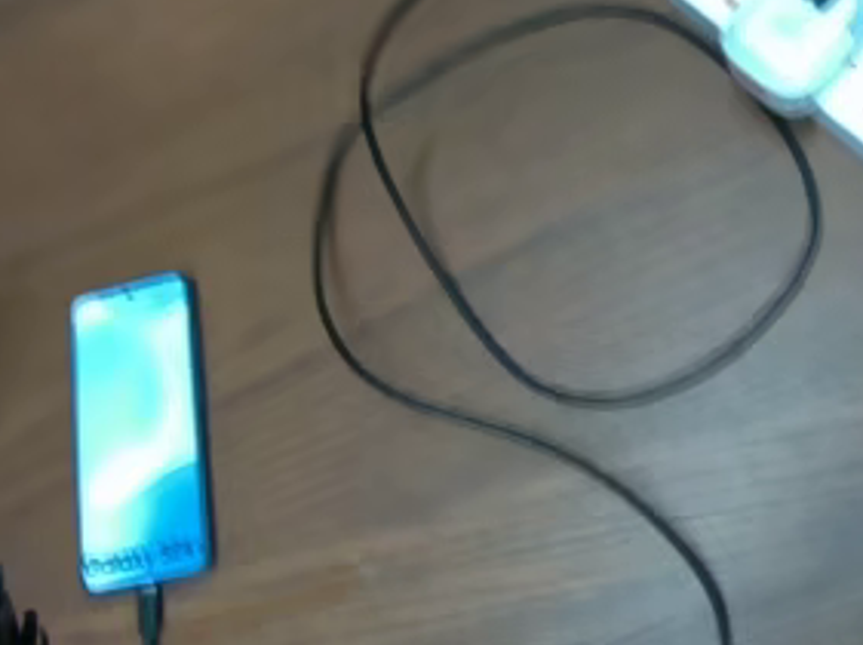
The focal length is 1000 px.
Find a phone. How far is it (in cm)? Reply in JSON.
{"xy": [136, 324], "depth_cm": 53.7}
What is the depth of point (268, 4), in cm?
57.7
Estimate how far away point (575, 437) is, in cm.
47.0
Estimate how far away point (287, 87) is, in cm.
56.0
